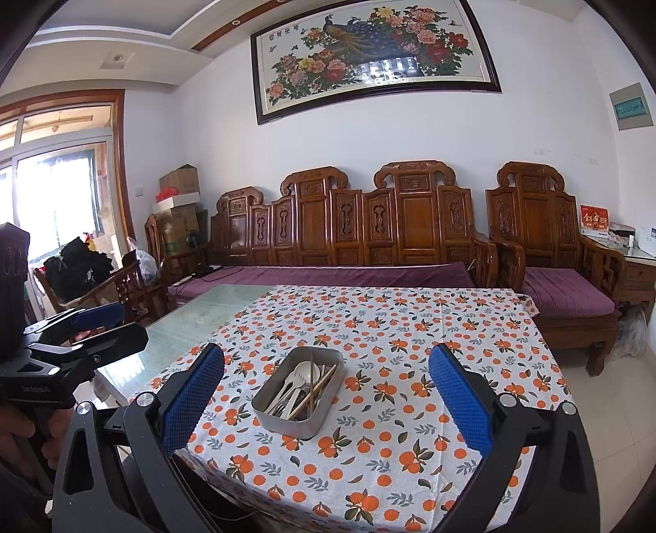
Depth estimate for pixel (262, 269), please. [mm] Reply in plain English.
The range from the camera to pixel (262, 269) is 1814 mm.
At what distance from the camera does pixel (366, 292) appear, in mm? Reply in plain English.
Measured from the camera, pixel (366, 292) is 938 mm away.
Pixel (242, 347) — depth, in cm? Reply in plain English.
Looking through the camera, pixel (242, 347) is about 67.5 cm away.
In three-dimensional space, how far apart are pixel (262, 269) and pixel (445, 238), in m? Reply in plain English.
In the real scene, pixel (262, 269) and pixel (445, 238) are separated by 1.271 m, point to point.
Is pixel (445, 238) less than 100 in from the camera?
Yes
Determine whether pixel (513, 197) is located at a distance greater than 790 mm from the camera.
Yes
